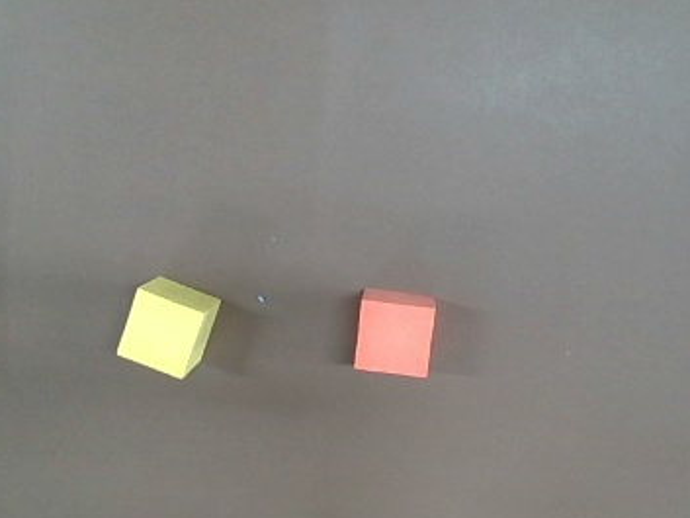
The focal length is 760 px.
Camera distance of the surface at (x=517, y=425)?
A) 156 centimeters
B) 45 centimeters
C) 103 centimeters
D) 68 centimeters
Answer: D) 68 centimeters
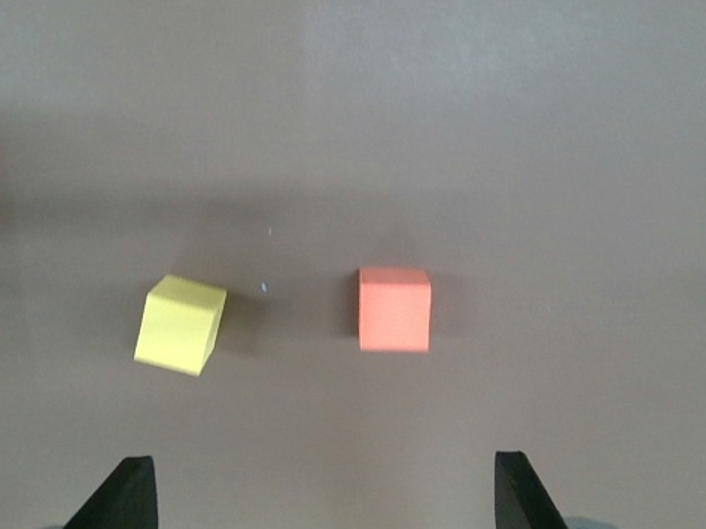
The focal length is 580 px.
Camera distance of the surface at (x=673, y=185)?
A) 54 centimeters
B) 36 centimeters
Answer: A) 54 centimeters
